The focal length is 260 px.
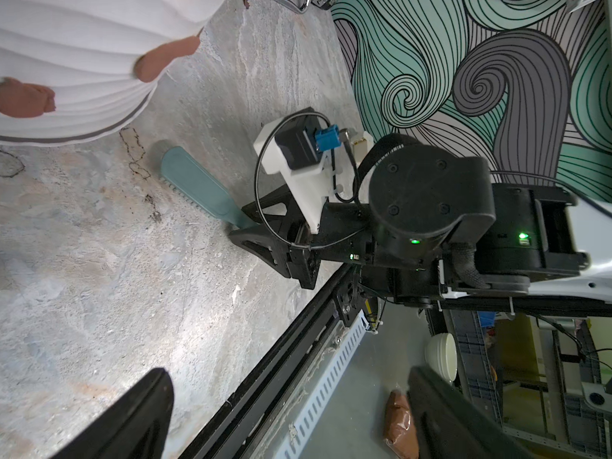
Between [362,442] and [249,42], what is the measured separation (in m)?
0.620

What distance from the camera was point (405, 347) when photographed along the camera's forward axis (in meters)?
0.624

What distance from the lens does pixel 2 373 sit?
0.153 meters

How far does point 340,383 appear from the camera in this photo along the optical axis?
41.2cm

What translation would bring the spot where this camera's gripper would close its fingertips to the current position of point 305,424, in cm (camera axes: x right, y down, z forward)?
(0.4, 19.2, 24.8)

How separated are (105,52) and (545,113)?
0.714 m

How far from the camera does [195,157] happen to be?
28.0 cm

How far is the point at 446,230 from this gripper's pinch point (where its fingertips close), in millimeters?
112

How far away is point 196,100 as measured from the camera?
290 mm

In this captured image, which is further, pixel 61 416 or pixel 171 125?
pixel 171 125

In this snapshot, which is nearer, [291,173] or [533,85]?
[291,173]

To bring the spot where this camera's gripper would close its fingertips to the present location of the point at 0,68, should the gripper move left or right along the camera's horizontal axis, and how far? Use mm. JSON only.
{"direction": "left", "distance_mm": 117}

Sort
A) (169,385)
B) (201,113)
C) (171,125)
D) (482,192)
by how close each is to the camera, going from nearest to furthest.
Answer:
(169,385) < (482,192) < (171,125) < (201,113)

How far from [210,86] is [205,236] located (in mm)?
173

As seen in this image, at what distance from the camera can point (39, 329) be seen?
0.168 m

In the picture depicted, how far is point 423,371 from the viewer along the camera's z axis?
89 mm

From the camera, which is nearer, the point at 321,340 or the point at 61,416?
the point at 61,416

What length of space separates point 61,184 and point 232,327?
19.9 centimetres

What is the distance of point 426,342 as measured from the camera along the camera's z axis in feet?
2.440

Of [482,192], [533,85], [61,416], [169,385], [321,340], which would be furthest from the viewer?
[533,85]

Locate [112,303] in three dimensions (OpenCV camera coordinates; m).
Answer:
(-0.161, 0.057, 0.203)

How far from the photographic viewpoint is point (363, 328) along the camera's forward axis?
0.484 meters

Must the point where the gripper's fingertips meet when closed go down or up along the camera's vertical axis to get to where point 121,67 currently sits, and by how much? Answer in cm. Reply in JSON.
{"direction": "up", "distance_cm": 12.5}

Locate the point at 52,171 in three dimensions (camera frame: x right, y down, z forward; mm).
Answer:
(-192, -41, 184)

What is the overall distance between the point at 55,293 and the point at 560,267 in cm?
35.1

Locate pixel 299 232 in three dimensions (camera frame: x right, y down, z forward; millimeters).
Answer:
(-8, 3, 272)

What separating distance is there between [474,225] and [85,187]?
28.1 cm
